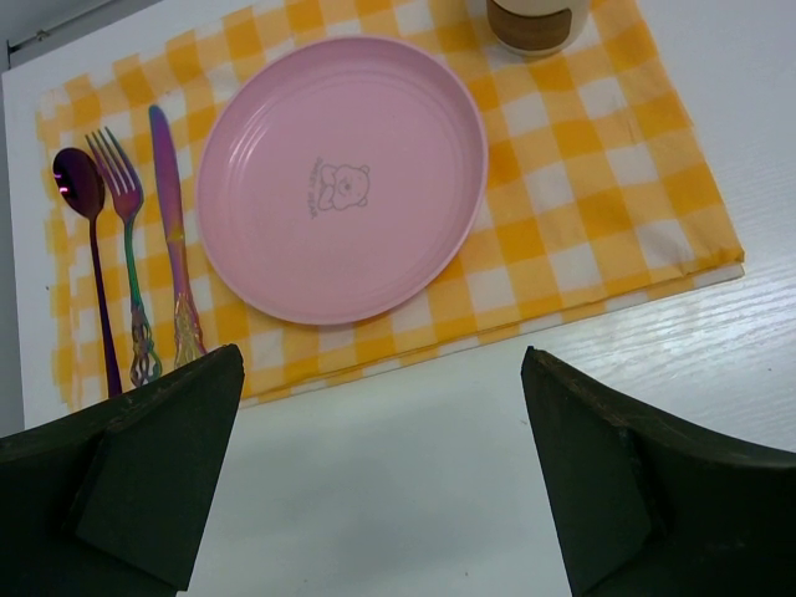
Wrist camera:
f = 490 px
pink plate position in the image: <373, 249>
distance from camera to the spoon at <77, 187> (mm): 379
